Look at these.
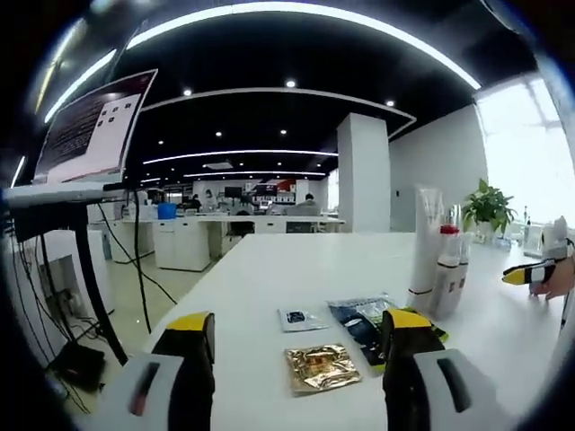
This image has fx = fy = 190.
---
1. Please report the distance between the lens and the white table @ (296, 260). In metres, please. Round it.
about 0.5 meters
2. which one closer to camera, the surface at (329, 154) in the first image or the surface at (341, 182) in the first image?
the surface at (341, 182) in the first image
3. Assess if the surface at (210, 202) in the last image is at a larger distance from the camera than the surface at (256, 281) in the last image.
yes
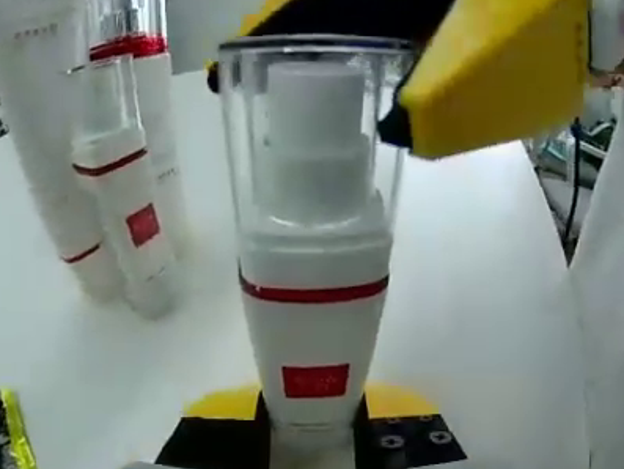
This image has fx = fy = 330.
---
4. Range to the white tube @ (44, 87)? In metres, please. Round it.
about 0.1 meters
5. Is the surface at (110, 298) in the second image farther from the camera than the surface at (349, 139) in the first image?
no
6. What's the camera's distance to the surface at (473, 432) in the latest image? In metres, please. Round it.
about 0.1 meters
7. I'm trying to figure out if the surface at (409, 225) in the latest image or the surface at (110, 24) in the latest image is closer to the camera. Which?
the surface at (110, 24) in the latest image
